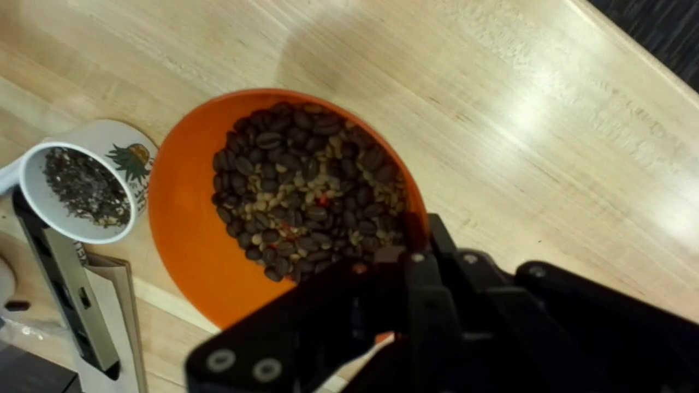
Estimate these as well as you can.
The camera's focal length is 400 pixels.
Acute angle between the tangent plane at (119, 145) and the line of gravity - 4 deg
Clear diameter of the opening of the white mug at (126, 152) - 72 mm
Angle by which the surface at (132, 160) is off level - 86 deg
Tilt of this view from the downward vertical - 30 deg
